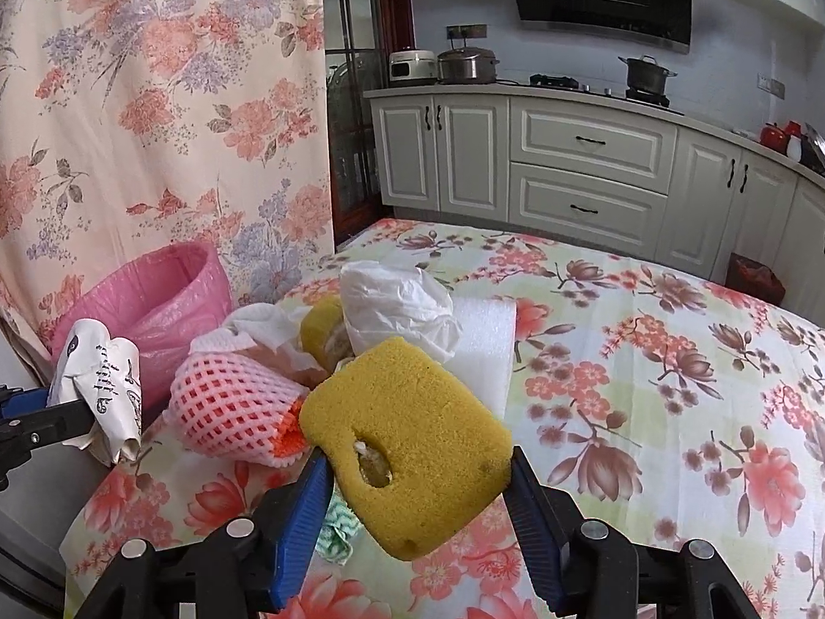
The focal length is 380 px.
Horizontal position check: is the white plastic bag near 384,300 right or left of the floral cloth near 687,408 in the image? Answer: Left
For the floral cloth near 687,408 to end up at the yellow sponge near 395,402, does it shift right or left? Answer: Left
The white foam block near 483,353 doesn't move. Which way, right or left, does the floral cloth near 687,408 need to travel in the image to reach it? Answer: Left
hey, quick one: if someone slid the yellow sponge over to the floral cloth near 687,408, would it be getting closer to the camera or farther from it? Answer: Farther
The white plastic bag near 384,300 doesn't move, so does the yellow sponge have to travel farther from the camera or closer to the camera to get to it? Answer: Farther
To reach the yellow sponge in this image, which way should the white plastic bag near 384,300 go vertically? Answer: Down
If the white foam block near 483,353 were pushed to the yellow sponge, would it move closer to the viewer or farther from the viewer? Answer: Closer
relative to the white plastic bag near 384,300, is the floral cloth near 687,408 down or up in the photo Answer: Down
